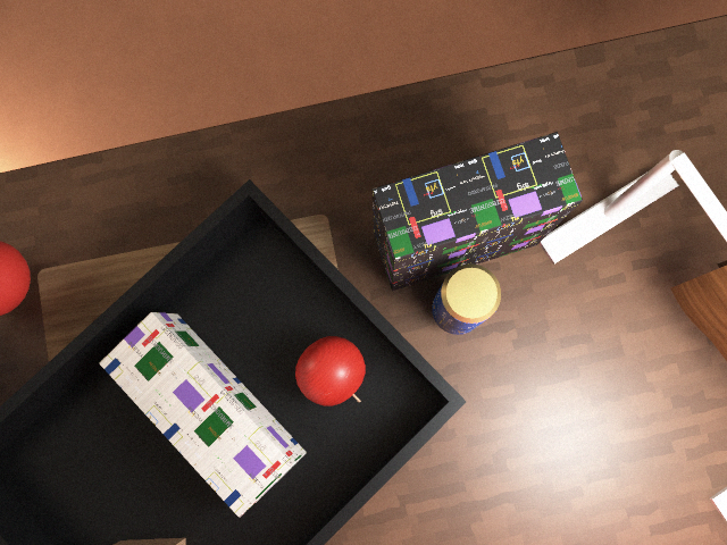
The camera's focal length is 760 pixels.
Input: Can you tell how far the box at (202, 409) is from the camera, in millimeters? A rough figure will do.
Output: 714 mm
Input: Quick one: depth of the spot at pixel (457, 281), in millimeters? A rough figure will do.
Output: 670 mm
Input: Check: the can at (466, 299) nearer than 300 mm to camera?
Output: no
